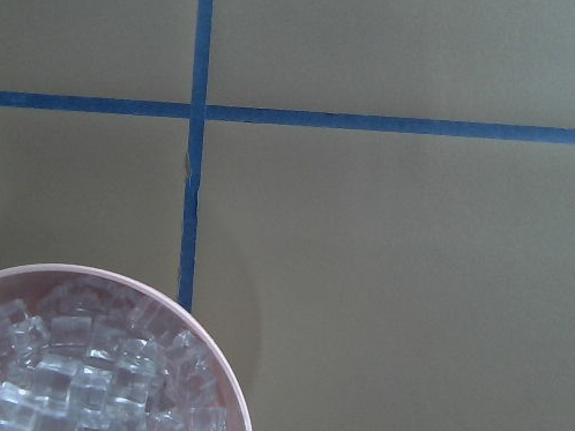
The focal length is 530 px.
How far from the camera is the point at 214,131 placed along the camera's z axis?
360 mm

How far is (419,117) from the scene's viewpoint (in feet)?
1.208

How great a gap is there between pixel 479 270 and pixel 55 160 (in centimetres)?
29.8

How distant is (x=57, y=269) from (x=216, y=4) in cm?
20.7

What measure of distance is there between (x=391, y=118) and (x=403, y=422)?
20.8cm

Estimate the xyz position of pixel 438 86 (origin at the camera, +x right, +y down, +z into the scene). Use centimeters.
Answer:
(10.2, -8.8, 36.8)

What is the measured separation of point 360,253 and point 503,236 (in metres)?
0.099

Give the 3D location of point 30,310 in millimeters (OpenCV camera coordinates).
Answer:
(-154, 57, 311)

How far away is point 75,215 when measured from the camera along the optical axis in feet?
1.165

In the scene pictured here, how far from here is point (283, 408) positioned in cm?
36.7

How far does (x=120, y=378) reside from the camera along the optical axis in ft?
0.979

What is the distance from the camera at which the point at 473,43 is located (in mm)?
369

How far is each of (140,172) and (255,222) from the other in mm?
85

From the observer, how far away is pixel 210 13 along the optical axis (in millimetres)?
357

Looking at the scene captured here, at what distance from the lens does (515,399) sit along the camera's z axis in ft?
1.237

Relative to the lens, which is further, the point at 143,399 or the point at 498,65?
the point at 498,65

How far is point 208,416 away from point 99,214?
15.0 cm

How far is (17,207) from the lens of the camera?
35.2cm

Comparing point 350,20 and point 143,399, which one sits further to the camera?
point 350,20

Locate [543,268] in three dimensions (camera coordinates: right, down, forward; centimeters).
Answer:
(17.5, 3.6, 37.6)
